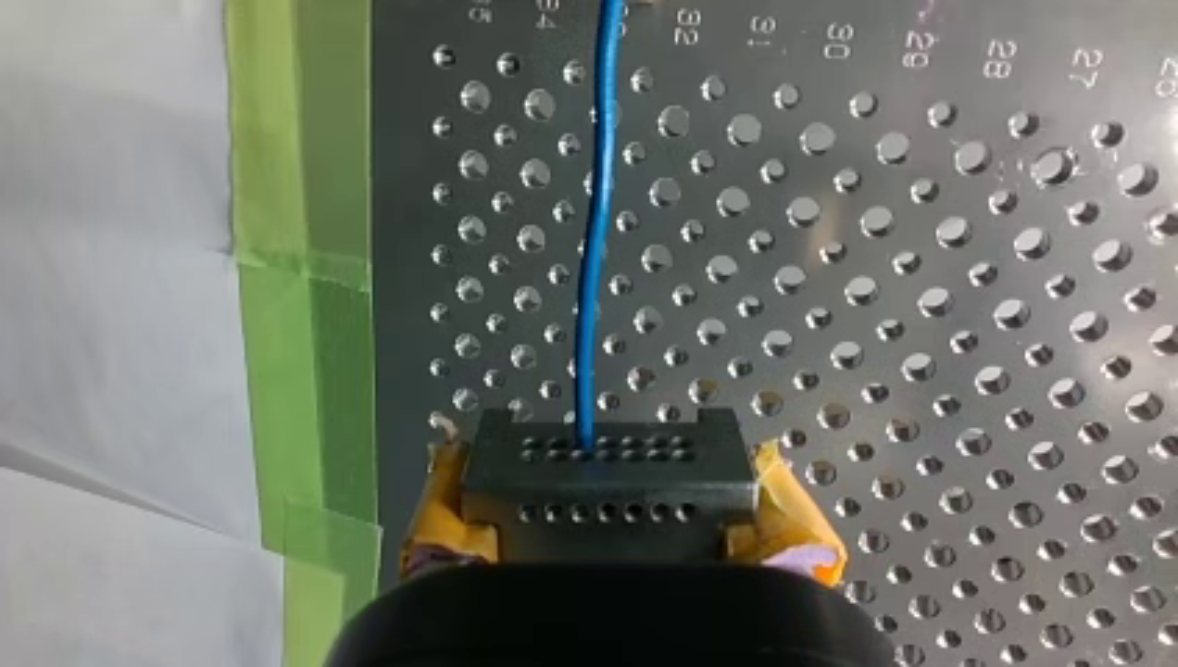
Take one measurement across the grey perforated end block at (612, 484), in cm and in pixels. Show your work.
True size ≈ 3.9 cm
Endpoints: (465, 484), (754, 484)
Apparent size = 754 − 465 = 289 px
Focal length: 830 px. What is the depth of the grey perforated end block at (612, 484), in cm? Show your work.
Distance from the camera = focal length × true size / apparent size = 830 × 3.9 / 289 = 11.2 cm
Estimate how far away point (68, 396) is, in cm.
33.8
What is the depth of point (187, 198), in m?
0.289
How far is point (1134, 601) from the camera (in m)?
0.253
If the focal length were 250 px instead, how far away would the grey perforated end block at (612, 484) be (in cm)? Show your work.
Distance from the camera = focal length × true size / apparent size = 250 × 3.9 / 289 = 3.4 cm
